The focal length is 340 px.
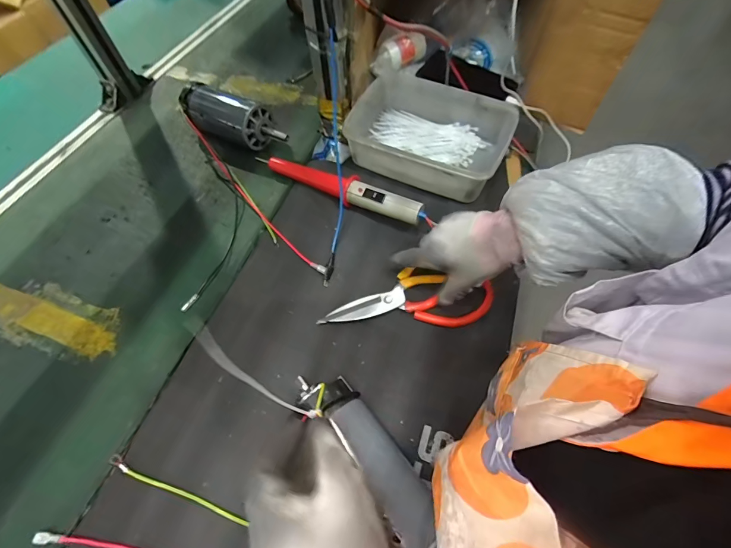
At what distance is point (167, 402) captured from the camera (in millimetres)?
361

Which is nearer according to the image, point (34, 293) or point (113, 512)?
point (113, 512)

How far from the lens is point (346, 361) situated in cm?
38.7

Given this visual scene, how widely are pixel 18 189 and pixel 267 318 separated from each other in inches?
18.76

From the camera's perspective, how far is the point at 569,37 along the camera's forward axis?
458 millimetres

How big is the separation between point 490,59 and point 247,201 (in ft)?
1.617

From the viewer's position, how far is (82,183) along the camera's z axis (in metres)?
0.546

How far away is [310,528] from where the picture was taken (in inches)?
7.98

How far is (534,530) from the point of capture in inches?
6.41

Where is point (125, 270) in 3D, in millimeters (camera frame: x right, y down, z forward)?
(-320, -4, 460)

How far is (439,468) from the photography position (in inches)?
8.94

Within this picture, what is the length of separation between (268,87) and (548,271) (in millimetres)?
626

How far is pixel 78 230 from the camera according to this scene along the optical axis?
0.501m

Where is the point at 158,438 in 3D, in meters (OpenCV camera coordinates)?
(-0.206, 0.165, 0.344)

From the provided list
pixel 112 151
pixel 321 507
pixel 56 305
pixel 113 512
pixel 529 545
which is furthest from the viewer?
pixel 112 151

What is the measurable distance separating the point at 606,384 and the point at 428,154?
0.417 metres

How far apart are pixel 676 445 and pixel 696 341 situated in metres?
0.058

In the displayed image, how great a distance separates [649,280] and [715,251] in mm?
44

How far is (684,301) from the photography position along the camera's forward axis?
248 millimetres

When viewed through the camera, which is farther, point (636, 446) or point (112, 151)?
point (112, 151)

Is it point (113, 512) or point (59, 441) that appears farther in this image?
point (59, 441)

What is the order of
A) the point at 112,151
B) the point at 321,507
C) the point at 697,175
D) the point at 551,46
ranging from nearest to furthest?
the point at 321,507 → the point at 697,175 → the point at 551,46 → the point at 112,151

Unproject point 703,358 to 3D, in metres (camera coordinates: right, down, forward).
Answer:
(0.172, 0.043, 0.175)
